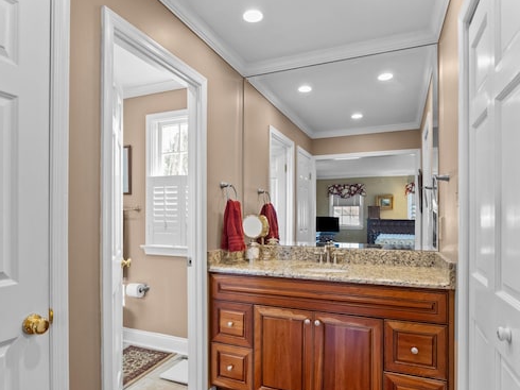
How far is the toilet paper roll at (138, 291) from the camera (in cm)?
326.2
